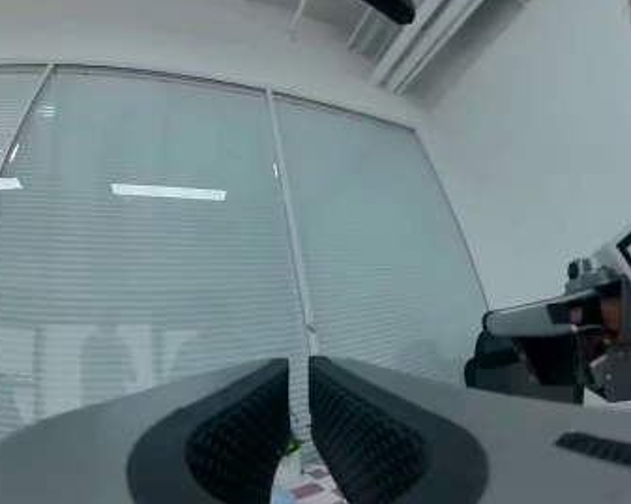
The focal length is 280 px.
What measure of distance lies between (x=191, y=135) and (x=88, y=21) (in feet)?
3.391

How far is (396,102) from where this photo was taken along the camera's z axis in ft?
6.260

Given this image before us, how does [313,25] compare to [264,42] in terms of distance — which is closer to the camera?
[264,42]

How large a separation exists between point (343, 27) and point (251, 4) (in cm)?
84.6

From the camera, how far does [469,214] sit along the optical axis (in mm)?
1688

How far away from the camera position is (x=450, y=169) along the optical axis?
6.022ft

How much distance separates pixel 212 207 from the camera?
974mm

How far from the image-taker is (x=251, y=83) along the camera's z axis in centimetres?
127.9

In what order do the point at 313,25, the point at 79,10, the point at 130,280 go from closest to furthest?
1. the point at 130,280
2. the point at 79,10
3. the point at 313,25

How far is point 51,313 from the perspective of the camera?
615mm

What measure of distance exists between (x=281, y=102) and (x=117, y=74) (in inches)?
32.61

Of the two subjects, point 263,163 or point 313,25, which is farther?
point 313,25

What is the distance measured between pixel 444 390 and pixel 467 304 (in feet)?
5.147

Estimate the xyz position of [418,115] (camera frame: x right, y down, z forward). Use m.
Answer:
(0.815, -1.052, 1.988)

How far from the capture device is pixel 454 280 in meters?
1.435

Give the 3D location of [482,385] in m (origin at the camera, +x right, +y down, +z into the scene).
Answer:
(0.718, 0.582, 1.084)

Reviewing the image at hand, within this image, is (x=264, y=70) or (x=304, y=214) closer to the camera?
(x=304, y=214)

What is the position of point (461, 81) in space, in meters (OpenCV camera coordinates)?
(1.108, -1.244, 1.763)

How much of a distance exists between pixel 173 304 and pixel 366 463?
2.836 ft

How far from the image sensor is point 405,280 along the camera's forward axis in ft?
4.181

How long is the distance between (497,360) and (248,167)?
1.310 m

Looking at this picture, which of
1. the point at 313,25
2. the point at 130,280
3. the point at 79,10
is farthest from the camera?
the point at 313,25

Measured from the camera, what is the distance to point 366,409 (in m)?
0.073
